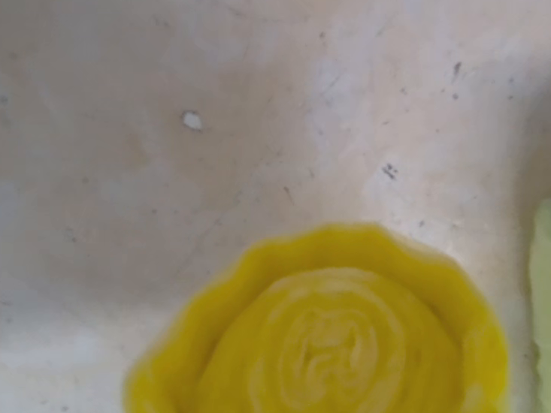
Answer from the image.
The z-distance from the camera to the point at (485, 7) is 4.0 inches.
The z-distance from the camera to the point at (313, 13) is 4.0 inches.
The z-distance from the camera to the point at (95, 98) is 4.1 inches.
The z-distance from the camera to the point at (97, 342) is 4.9 inches.
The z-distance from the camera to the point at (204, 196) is 4.4 inches.
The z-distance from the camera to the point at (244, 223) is 4.5 inches.
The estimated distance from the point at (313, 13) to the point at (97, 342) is 3.3 inches.
